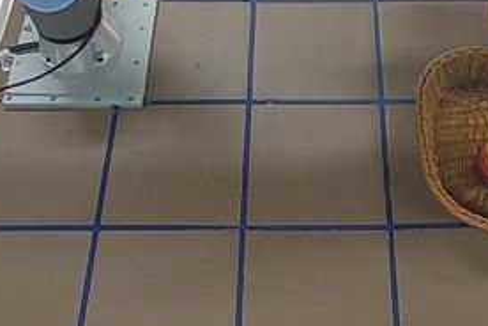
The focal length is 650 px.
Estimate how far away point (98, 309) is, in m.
1.000
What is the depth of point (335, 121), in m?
1.160
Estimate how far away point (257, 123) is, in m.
1.156
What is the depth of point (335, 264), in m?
1.031
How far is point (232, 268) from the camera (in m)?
1.029
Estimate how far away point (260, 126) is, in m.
1.155
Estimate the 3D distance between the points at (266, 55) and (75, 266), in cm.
49.9
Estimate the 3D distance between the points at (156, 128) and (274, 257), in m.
0.321
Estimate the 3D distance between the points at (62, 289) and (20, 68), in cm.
43.6
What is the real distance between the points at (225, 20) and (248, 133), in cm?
26.1
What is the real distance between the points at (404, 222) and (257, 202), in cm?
24.4
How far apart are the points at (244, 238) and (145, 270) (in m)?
0.162
